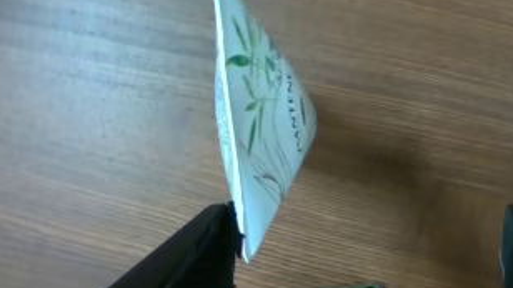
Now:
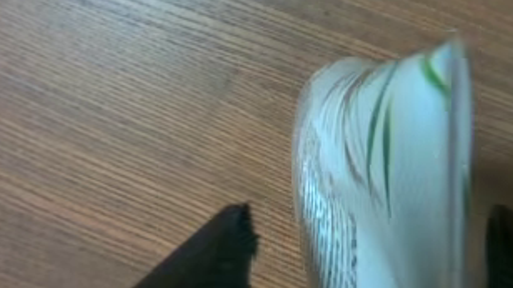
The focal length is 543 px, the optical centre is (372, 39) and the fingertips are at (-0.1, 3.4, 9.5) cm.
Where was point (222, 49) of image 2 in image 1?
[179, 95]
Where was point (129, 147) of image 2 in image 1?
[115, 177]
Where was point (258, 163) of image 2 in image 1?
[214, 175]
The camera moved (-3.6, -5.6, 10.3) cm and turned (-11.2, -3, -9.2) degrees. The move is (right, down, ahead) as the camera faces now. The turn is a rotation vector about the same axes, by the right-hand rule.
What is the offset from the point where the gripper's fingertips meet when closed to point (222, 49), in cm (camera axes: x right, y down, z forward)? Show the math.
Same point in image 1: (179, 95)
Lens distortion: small
Without the rotation = (179, 95) rotated by (11.2, 3, 9.2) degrees = (212, -40)
Shift in y = -40 − 49 = -89 px
Pixels from centre = -40 − 39 = -79 px
Depth = (focal length × move down − pixels from centre × move ahead) ÷ shift = (543 × (-5.6) − (-79) × 10.3) ÷ (-89) = (-3040.8 − (-813.7)) ÷ (-89) = -2227.1 ÷ (-89) = 25.0 cm
Right of the camera = (x − centre x) × depth ÷ focal length = (222 − 372) × 25.0 ÷ 543 = -6.9 cm
Down from the camera = (y − centre y) × depth ÷ focal length = (49 − 39) × 25.0 ÷ 543 = 0.5 cm
From the fingertips = (right, down, depth) − fingertips = (-6.9, 0.5, 25.0) − (-0.1, 3.4, 9.5) = (-6.8, -2.9, 15.5) cm
Would closing now pinch that exact spot? no
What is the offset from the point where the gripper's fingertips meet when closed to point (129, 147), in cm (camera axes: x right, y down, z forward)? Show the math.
Same point in image 1: (115, 177)
Lens distortion: small
Without the rotation = (115, 177) rotated by (11.2, 3, 9.2) degrees = (145, 28)
Shift in y = 28 − 147 = -119 px
Pixels from centre = 28 − 39 = -11 px
Depth = (focal length × move down − pixels from centre × move ahead) ÷ shift = (543 × (-5.6) − (-11) × 10.3) ÷ (-119) = (-3040.8 − (-113.3)) ÷ (-119) = -2927.5 ÷ (-119) = 24.6 cm
Right of the camera = (x − centre x) × depth ÷ focal length = (129 − 372) × 24.6 ÷ 543 = -11.0 cm
Down from the camera = (y − centre y) × depth ÷ focal length = (147 − 39) × 24.6 ÷ 543 = 4.9 cm
From the fingertips = (right, down, depth) − fingertips = (-11.0, 4.9, 24.6) − (-0.1, 3.4, 9.5) = (-10.9, 1.5, 15.1) cm
Would closing now pinch that exact spot? no
